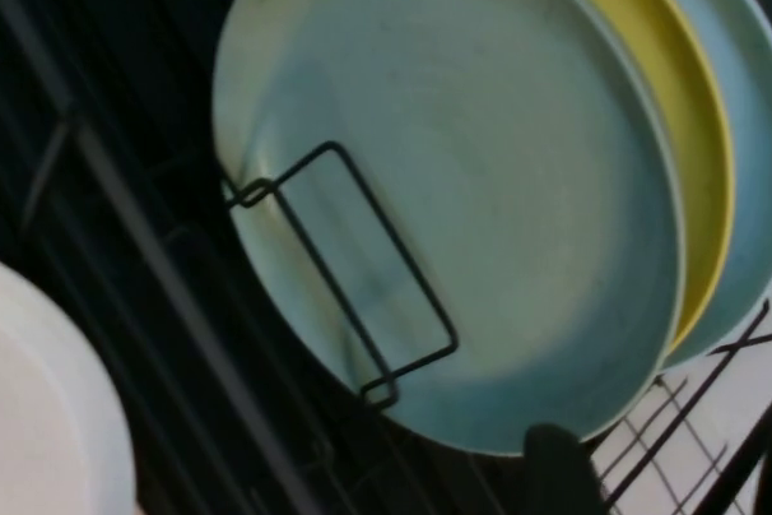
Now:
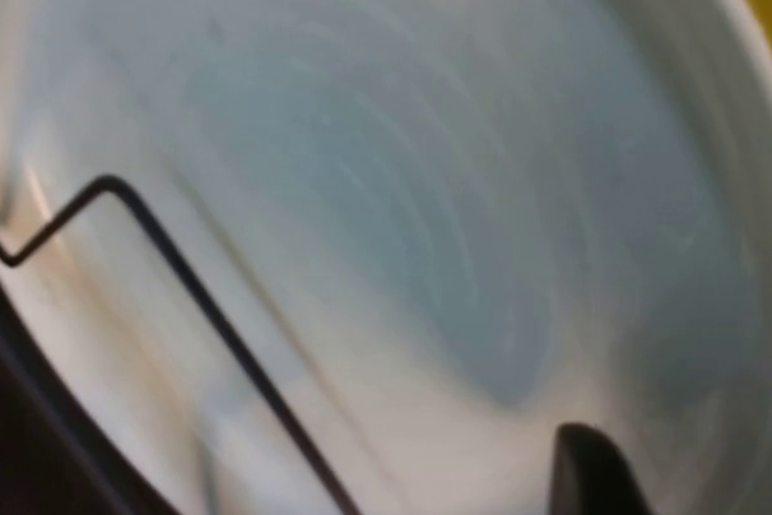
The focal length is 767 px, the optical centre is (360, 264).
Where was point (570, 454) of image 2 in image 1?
on the gripper
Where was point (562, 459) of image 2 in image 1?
on the gripper
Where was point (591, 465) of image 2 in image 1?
on the gripper
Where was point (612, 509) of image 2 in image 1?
on the gripper
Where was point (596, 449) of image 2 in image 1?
on the gripper
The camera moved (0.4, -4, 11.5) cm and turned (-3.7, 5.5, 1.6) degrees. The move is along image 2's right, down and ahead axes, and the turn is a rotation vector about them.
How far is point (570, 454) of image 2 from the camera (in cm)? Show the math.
In image 1: it moves with the camera, so can't triangulate
Estimated depth ~ 10.2 cm
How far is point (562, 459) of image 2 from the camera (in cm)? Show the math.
In image 1: it moves with the camera, so can't triangulate
Estimated depth ~ 10.3 cm
